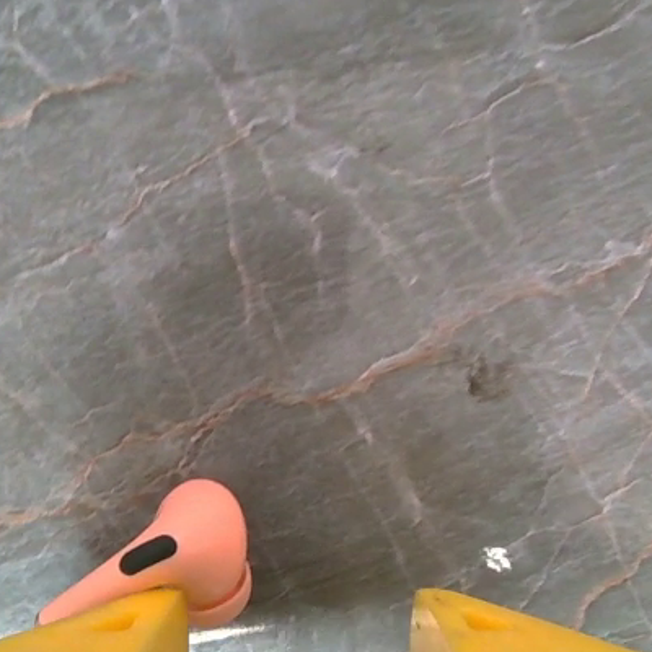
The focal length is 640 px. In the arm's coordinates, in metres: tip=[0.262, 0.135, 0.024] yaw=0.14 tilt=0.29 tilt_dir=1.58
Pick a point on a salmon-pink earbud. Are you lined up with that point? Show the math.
Salmon-pink earbud: at (191, 550)
Where the gripper would land: (297, 579)
Error right in the picture: about -0.016 m
Error up in the picture: about 0.010 m
Picture right, in the arm's axes = (cos(yaw), sin(yaw)) = (cos(0.14), sin(0.14)) = (0.990, 0.140)
Picture up, in the arm's axes = (-sin(yaw), cos(yaw)) = (-0.140, 0.990)
Move = error right * picture right + error up * picture up = -0.016 * (0.990, 0.140) + 0.010 * (-0.140, 0.990) = (-0.017, 0.008) m
Target = tip + move = (0.262, 0.135) + (-0.017, 0.008) = (0.245, 0.143) m
Distance to move = sqrt((-0.017)^2 + 0.008^2) = 0.019 m
Lined up (within 0.02 m)? 0.019 < 0.02, so yes
